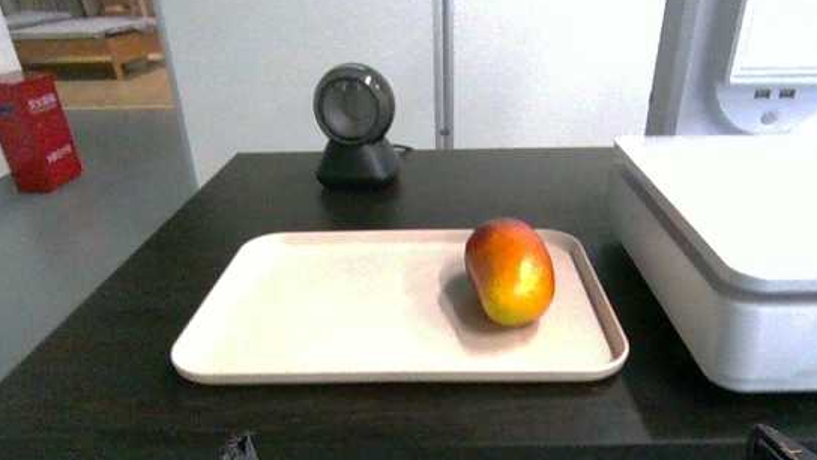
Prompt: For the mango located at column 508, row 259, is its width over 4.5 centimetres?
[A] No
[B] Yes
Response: B

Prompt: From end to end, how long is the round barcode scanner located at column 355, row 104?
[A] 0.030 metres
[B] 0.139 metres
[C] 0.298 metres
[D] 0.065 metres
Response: B

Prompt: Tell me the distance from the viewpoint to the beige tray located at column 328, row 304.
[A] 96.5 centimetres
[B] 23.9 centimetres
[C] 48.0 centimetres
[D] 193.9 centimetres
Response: C

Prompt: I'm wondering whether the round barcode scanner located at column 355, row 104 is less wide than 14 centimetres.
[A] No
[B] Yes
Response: B

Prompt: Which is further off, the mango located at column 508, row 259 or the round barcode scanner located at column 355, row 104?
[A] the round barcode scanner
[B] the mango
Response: A

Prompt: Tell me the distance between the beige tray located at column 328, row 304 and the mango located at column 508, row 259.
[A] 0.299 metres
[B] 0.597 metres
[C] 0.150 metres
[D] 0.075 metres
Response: C

